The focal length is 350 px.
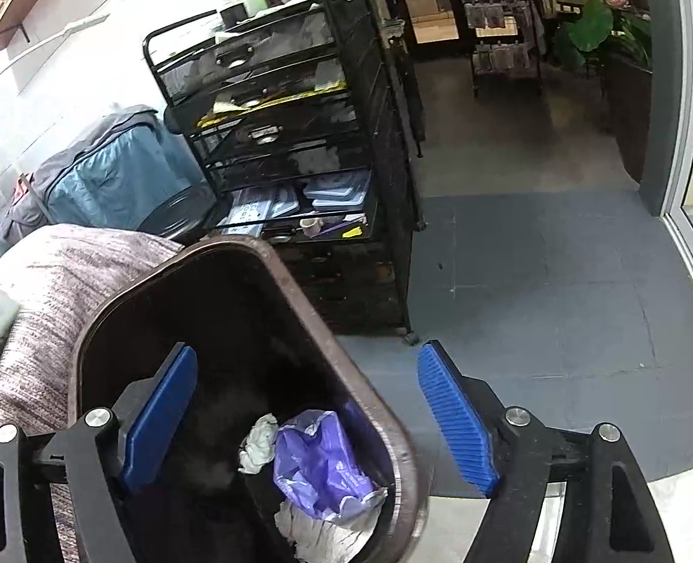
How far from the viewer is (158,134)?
98.4cm

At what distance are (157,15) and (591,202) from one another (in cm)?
168.8

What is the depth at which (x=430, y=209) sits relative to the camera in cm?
131.3

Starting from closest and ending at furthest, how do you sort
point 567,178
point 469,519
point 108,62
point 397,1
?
point 469,519, point 108,62, point 567,178, point 397,1

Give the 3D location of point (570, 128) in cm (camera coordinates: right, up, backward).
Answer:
(125.1, 79.3, -150.0)

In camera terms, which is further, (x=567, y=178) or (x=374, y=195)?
(x=567, y=178)

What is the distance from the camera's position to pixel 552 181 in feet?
4.08

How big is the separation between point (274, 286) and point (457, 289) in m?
0.85

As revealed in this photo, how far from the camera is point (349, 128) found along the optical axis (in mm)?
546

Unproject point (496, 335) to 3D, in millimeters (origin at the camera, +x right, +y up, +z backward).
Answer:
(400, -147, -870)

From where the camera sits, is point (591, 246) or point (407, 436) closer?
point (407, 436)

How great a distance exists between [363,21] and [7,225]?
102.8 cm

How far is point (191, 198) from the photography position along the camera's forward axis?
34.85 inches

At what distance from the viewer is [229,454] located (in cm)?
44.5

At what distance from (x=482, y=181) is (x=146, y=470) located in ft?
4.98

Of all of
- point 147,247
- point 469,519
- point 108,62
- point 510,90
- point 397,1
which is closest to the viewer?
point 147,247

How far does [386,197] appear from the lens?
65.5 cm

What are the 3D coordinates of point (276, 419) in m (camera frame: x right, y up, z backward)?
(-0.096, -0.199, -0.470)

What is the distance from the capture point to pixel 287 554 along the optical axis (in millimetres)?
333

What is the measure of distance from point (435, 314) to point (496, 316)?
0.17 meters

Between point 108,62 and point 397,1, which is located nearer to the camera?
point 108,62

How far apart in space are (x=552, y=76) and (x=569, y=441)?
9.901ft

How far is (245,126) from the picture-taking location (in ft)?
1.83
